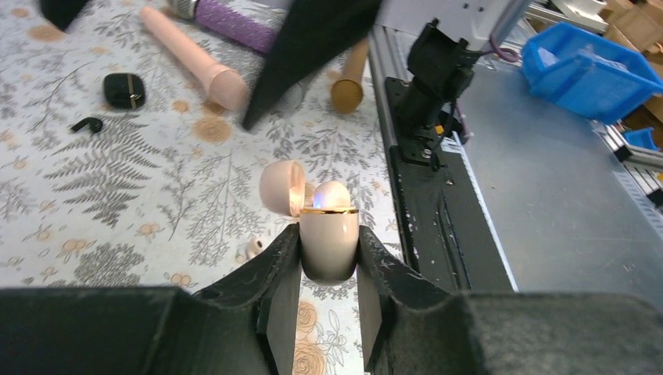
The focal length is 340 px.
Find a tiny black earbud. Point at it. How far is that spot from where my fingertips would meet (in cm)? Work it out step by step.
Where the fingertips would meet: pixel (328, 233), depth ≈ 14.9 cm
Tiny black earbud: pixel (95, 124), depth ≈ 36.2 cm
Ahead = object depth − fingertip depth = 36.2 − 14.9 = 21.3 cm
Right of the fingertips ≈ -25.6 cm
Down from the fingertips ≈ -9.1 cm
Straight-line distance = √(ahead² + right² + down²) = √(21.3² + (-25.6)² + (-9.1)²) = 34.5 cm
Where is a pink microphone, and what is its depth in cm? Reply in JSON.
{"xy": [227, 89], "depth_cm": 42.3}
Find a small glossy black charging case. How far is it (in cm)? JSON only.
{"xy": [123, 83], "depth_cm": 39.6}
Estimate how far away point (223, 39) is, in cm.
54.6
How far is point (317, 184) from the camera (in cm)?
41.4
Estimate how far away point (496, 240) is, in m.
0.44
